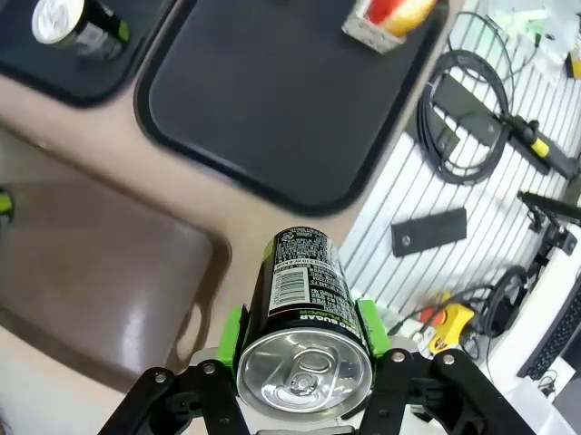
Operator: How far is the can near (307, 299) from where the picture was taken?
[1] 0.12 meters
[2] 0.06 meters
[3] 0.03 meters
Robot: [1]
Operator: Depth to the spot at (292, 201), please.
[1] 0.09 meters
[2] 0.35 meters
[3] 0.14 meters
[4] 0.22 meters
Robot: [2]
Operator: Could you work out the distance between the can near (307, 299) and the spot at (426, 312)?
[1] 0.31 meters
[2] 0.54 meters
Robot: [2]
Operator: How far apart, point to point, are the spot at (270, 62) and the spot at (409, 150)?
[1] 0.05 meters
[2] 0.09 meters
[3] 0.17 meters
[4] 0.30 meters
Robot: [4]
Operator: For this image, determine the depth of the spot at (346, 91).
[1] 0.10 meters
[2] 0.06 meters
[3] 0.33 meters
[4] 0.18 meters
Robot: [3]
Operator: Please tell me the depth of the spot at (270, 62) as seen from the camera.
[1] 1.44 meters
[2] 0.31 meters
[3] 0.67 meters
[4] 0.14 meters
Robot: [2]
